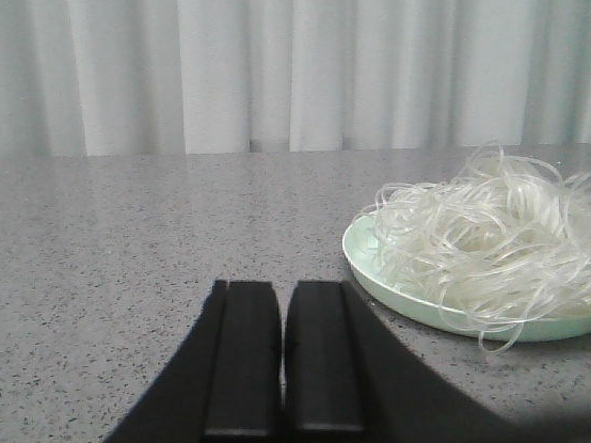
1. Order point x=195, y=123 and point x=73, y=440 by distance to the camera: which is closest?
point x=73, y=440
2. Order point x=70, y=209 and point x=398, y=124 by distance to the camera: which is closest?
point x=70, y=209
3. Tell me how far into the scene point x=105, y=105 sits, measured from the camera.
approximately 70.5 cm
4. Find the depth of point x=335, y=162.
approximately 67.2 cm
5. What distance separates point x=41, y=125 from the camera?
approximately 72.7 cm
